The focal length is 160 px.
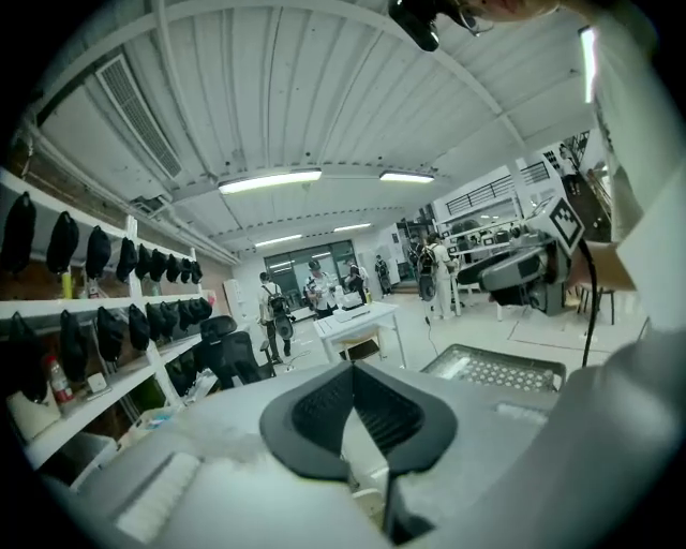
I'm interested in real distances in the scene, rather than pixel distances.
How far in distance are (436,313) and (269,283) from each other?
120.44 inches

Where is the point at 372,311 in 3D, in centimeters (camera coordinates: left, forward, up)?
(-25.4, 159.5, -33.6)

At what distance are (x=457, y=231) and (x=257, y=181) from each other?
383.8 centimetres

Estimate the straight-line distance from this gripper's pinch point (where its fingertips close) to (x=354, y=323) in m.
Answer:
1.346

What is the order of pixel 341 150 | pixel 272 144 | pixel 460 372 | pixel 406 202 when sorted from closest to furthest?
1. pixel 460 372
2. pixel 272 144
3. pixel 341 150
4. pixel 406 202

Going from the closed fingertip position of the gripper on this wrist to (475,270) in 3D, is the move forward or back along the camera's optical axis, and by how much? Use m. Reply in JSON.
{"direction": "forward", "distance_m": 0.115}

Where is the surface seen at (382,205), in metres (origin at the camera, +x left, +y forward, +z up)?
(-0.993, 4.315, 2.074)

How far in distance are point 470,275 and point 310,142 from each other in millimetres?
2242

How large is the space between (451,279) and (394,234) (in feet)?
11.231

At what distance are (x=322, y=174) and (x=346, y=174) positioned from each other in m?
0.382

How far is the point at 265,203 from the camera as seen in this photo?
263.6cm

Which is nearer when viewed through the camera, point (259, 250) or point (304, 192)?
point (304, 192)

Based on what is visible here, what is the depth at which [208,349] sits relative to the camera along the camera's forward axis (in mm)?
1013

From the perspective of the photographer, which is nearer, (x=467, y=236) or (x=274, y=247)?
(x=467, y=236)

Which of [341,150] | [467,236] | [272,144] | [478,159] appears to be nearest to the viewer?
[272,144]

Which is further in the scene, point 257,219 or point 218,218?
point 257,219

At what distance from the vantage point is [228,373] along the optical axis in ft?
3.556

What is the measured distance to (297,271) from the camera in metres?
4.782

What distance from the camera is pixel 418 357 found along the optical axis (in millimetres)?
1759

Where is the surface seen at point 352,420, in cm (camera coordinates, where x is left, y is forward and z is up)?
(-4.2, 112.5, -123.0)

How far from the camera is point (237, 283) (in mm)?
3980

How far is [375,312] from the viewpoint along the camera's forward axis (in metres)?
1.534

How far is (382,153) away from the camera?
209.1cm

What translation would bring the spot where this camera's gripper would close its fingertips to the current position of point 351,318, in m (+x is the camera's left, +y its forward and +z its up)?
(-0.029, 1.417, -0.340)

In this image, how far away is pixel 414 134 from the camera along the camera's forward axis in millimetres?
1714

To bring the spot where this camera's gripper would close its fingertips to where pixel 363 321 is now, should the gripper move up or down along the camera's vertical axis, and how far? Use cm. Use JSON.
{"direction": "down", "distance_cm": 32.9}

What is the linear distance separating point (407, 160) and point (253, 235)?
11.829 feet
